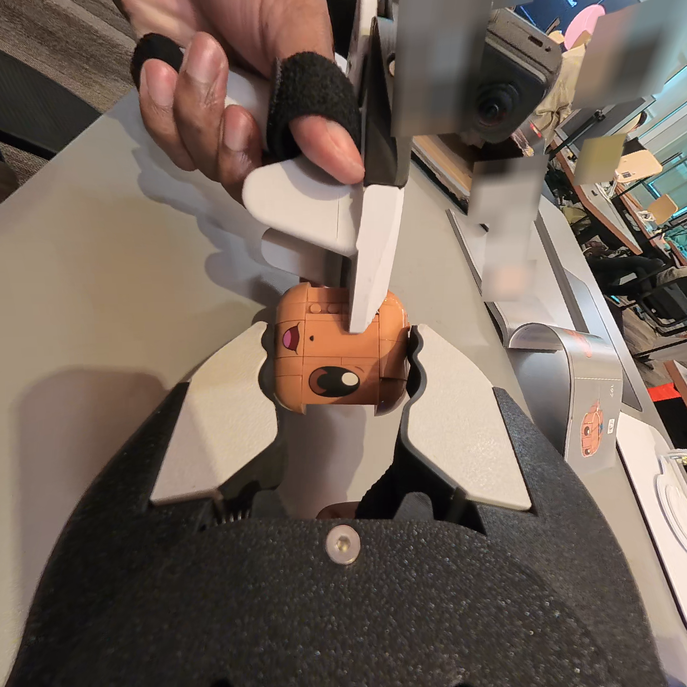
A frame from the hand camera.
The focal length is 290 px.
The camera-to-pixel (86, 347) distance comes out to 0.125 meters.
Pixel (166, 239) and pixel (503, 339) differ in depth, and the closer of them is pixel (166, 239).
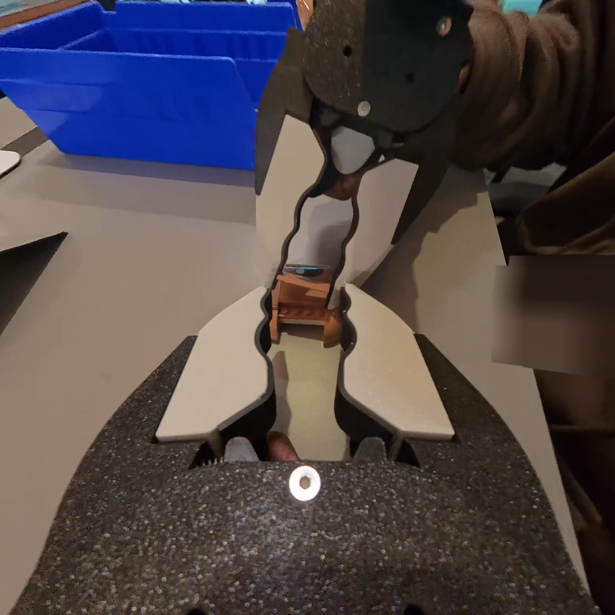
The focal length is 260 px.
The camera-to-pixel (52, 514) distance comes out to 0.135 meters.
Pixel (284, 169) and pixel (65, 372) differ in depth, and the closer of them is pixel (284, 169).
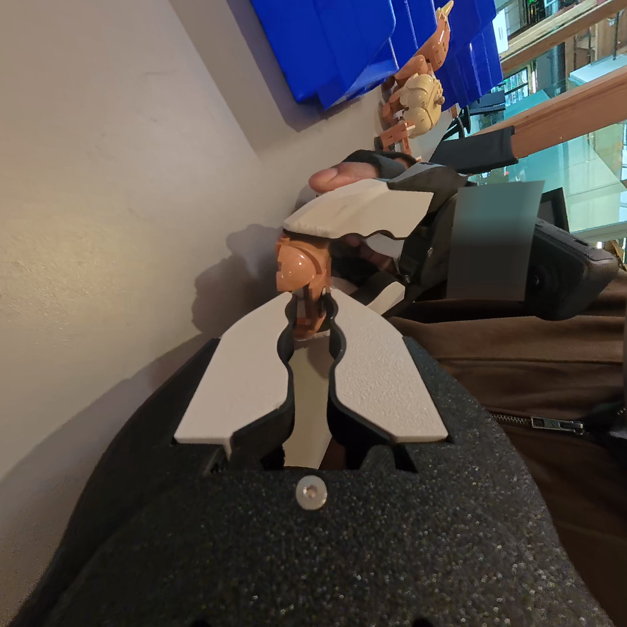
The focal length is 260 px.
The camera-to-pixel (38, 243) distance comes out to 0.110 meters.
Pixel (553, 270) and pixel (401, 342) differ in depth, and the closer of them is pixel (401, 342).
